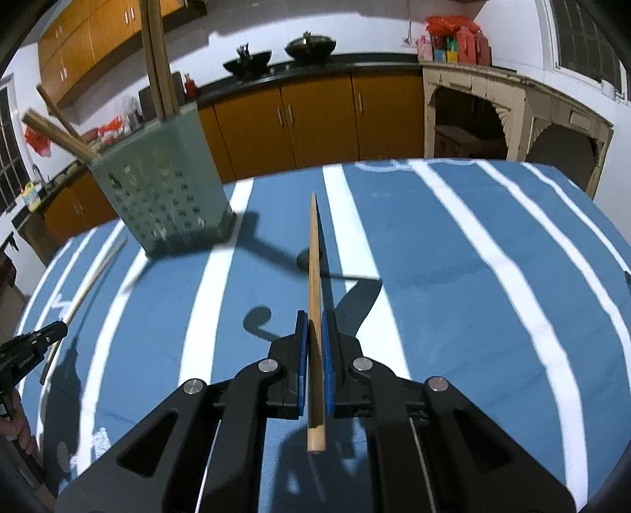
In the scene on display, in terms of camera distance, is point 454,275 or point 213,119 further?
point 213,119

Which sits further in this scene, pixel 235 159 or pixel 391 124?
pixel 235 159

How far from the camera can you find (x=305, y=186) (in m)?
0.32

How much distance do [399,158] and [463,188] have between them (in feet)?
4.14

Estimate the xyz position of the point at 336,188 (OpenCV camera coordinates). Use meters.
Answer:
(0.027, -0.086, 0.301)

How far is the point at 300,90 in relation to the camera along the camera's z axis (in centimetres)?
106.7

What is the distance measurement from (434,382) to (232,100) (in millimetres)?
1425

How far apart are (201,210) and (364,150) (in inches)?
51.98

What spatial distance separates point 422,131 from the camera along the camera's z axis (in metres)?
1.23

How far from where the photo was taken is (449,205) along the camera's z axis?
248 millimetres

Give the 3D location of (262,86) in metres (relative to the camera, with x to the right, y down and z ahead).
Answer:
(-0.280, -0.895, 1.036)

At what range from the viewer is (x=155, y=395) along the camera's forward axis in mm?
134

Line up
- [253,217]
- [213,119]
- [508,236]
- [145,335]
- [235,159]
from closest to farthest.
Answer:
[145,335] → [508,236] → [253,217] → [213,119] → [235,159]

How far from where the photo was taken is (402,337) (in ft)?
0.49

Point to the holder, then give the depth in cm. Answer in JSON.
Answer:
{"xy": [161, 177], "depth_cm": 18.9}

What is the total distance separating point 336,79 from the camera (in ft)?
3.37

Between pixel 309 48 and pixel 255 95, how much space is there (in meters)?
0.46

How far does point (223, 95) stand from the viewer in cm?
104.1
